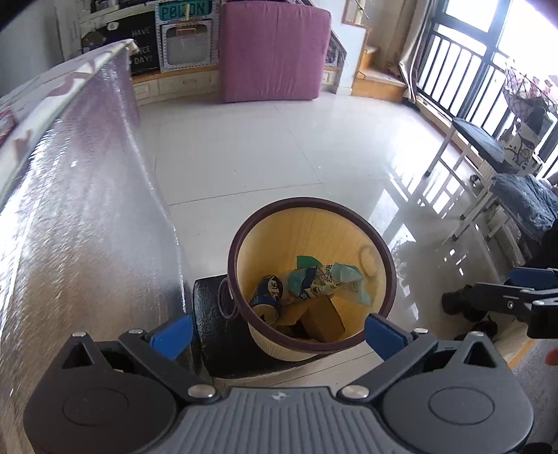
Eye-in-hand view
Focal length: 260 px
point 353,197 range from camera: 1195 millimetres.
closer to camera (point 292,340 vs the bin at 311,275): Point 292,340.
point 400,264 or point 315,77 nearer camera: Point 400,264.
